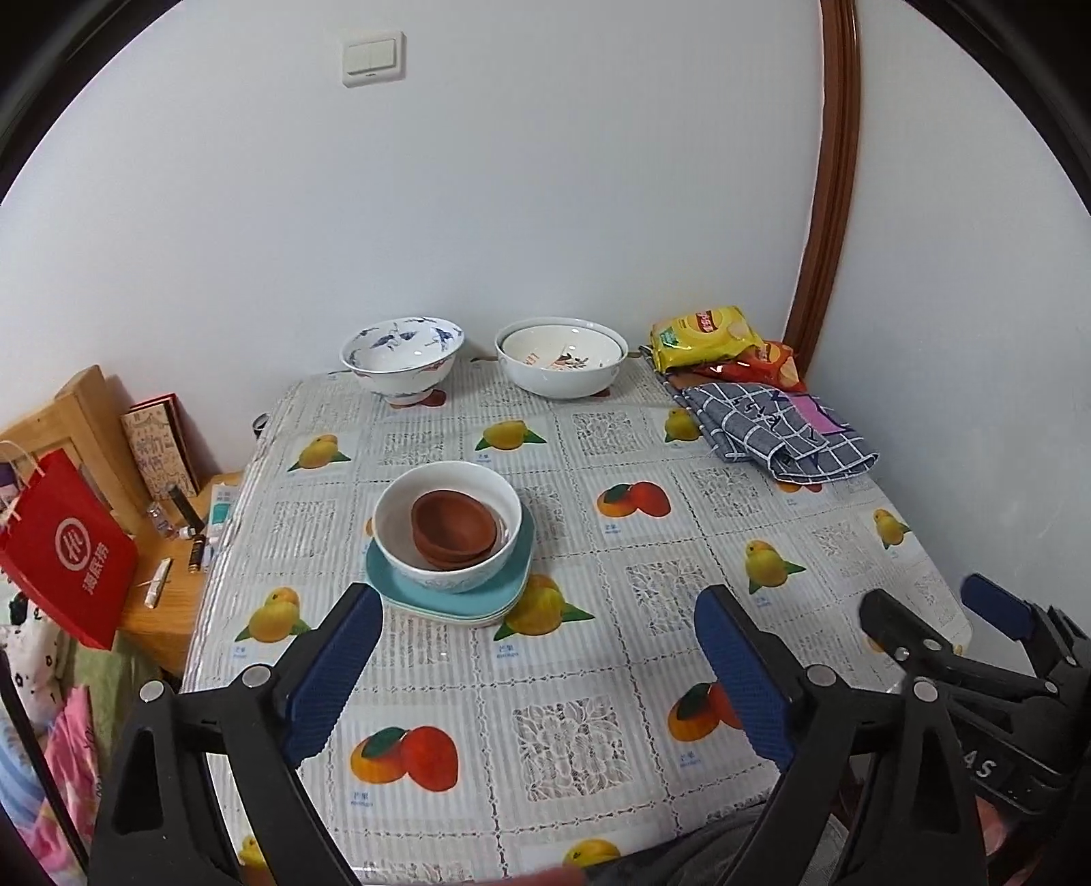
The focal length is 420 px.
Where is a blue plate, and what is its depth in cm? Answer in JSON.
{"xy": [502, 589], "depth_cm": 32.8}
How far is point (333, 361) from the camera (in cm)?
63.9
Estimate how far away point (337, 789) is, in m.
0.216
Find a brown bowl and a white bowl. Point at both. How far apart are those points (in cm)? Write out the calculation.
Brown bowl: at (452, 524), depth: about 34.4 cm
White bowl: at (392, 527), depth: about 32.9 cm
Difference across the image: about 4.8 cm
Depth difference = 34.4 - 32.9 = 1.5 cm
Total distance = sqrt(difference across the image^2 + depth difference^2) = sqrt(4.8^2 + 1.5^2) = 5.0 cm
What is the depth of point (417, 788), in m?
0.228
